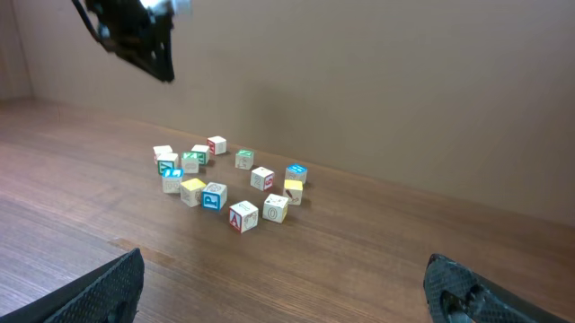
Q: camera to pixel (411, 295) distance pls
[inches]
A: 13.1 inches.
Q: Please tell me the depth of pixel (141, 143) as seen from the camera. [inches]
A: 25.3 inches.
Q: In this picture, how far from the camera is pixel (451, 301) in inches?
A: 3.2 inches.
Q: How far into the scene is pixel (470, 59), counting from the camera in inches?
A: 19.3 inches.
